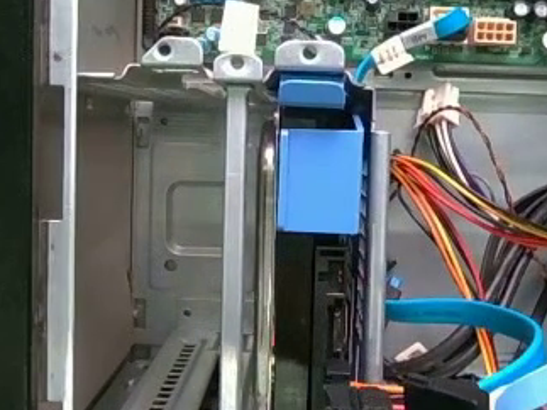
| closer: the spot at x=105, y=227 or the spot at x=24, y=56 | the spot at x=24, y=56 |
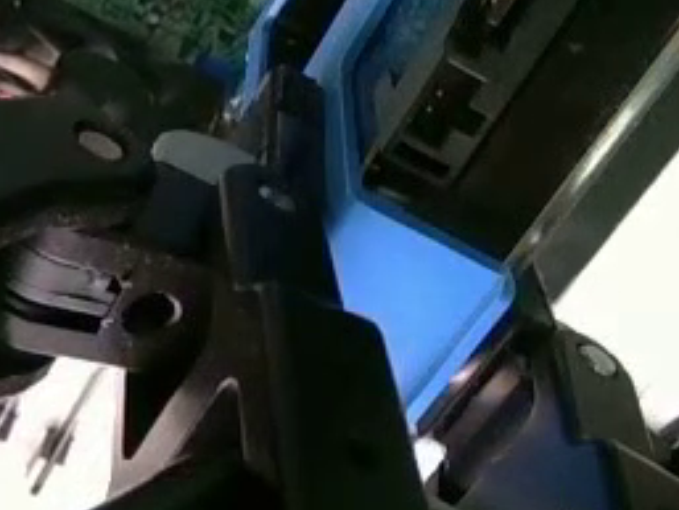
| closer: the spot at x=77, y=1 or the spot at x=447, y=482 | the spot at x=447, y=482 |
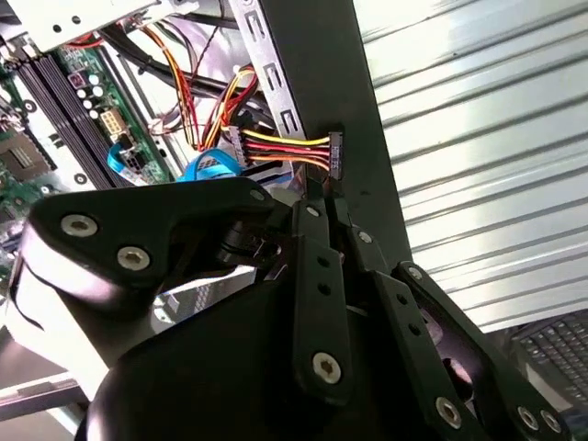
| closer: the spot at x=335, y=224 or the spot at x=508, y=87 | the spot at x=335, y=224 |
